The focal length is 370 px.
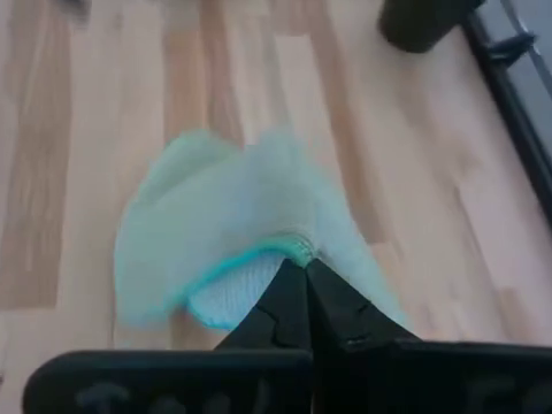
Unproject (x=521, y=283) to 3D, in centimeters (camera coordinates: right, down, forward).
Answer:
(24.3, 7.6, 37.8)

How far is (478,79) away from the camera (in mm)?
487

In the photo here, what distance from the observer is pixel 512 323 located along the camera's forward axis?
0.36 metres

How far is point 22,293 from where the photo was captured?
0.923 feet

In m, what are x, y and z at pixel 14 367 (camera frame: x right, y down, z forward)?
(-0.191, 0.117, 0.261)

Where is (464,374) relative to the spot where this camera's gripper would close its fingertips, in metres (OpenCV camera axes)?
(0.012, -0.003, -0.073)

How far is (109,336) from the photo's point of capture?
283 millimetres

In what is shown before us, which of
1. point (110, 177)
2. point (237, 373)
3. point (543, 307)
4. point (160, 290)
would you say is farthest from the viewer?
point (543, 307)

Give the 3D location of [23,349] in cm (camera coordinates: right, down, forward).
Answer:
(-18.8, 10.6, 26.7)

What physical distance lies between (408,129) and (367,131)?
5.2cm

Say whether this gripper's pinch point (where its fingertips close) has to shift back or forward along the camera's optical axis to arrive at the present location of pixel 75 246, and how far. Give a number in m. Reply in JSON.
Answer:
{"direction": "forward", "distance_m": 0.194}

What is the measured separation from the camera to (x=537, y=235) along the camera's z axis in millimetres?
406

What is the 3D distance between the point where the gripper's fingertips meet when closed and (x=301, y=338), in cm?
4.4

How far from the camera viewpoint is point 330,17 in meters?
0.48

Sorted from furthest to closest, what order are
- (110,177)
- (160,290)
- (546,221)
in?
(546,221) → (110,177) → (160,290)

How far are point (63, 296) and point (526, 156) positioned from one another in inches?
19.58

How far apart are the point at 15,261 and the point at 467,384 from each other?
13.45 inches

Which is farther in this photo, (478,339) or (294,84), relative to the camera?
(294,84)

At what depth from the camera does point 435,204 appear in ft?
1.30

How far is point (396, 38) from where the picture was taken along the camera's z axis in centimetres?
47.1

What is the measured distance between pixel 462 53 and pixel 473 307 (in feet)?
1.10

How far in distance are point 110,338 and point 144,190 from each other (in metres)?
0.12

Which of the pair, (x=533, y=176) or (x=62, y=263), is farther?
(x=533, y=176)

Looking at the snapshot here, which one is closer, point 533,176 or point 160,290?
point 160,290

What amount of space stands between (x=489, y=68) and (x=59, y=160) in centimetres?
51.1

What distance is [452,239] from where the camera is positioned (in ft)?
1.25

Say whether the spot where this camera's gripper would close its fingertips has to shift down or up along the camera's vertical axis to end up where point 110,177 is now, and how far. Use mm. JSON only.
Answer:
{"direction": "up", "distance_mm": 46}
